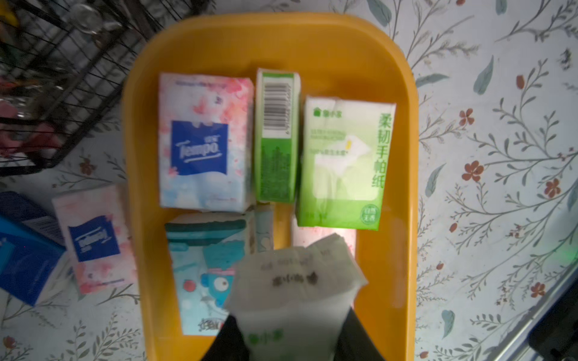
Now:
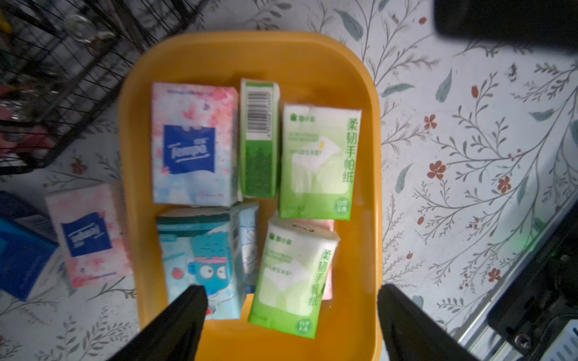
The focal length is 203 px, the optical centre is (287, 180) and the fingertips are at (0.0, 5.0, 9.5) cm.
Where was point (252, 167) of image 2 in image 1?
[268, 168]
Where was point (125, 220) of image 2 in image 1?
[131, 223]
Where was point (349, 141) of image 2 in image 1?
[380, 140]
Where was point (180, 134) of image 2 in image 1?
[190, 130]
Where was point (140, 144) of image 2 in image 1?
[146, 142]
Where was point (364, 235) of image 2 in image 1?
[392, 245]
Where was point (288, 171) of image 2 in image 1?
[309, 173]
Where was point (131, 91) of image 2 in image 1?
[135, 83]
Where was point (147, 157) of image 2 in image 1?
[153, 156]
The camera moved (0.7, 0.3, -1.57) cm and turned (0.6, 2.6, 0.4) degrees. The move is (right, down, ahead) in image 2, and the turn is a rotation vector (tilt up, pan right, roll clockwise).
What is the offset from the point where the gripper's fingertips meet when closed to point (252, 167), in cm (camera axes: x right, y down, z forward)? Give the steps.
In image 1: (268, 168)
Lens distortion: small
With the camera's turn undone = (268, 168) rotated by (-0.6, -2.6, -0.4) degrees = (259, 170)
Parallax in x = 259 - 252 = 7 px, too small to triangulate
Depth: about 13.6 cm
Right of the camera = (x - centre x) * depth / focal length = (252 - 287) * 13.6 / 203 = -2.3 cm
Down from the camera = (y - centre y) * depth / focal length = (167 - 180) * 13.6 / 203 = -0.9 cm
Offset = (right, down, depth) - fingertips = (-2.3, -0.9, 13.6) - (0.0, 5.0, 9.5) = (-2.3, -5.9, 4.1) cm
Would closing now pinch that exact spot? no
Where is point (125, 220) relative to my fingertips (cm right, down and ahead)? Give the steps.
In image 1: (131, 223)
Lens distortion: small
With the camera's turn undone = (131, 223) rotated by (-0.6, -2.6, -0.4) degrees = (116, 228)
Parallax in x = 116 - 125 = -9 px, too small to triangulate
Depth: about 16.9 cm
Right of the camera: about -13.6 cm
Down from the camera: about 3.1 cm
Offset = (right, down, depth) - fingertips = (-13.6, 3.1, 16.9) - (0.0, 5.0, 9.5) = (-13.6, -1.9, 7.4) cm
Would closing now pinch that exact spot? no
